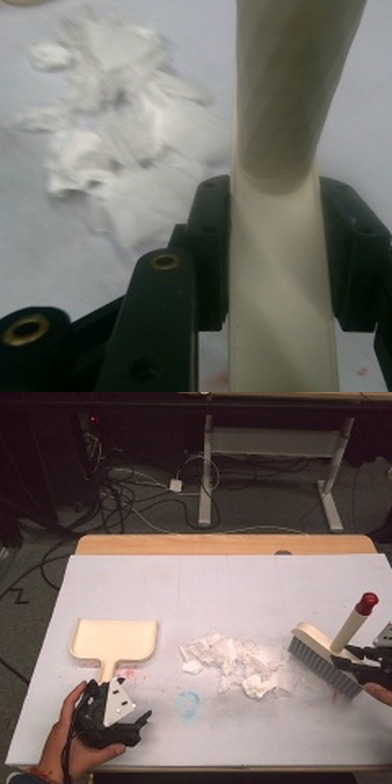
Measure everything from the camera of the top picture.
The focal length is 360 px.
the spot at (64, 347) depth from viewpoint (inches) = 2.4
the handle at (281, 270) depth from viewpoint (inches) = 3.3
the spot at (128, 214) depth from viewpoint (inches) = 8.5
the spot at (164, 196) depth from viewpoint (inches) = 8.7
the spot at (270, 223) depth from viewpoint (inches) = 3.6
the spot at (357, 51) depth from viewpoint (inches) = 11.1
